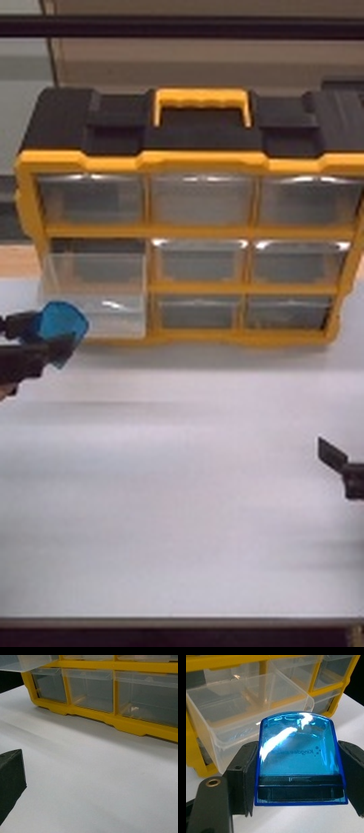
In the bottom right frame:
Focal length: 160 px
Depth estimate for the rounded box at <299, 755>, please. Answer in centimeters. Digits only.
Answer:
9.1
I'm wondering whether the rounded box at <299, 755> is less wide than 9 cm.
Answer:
Yep.
